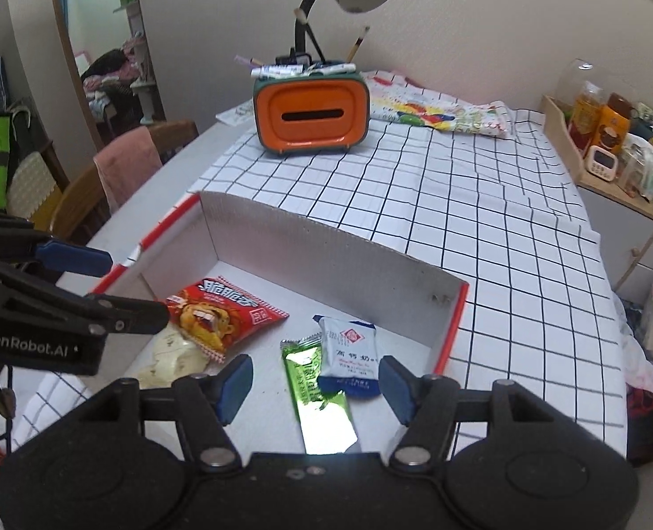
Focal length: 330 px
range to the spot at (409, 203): 47 cm
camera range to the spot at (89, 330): 9 cm
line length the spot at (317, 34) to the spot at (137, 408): 98 cm
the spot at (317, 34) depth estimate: 77 cm
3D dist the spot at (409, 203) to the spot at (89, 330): 45 cm
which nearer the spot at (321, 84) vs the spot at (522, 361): the spot at (522, 361)
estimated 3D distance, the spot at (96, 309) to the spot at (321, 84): 48 cm
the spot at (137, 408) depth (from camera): 7 cm
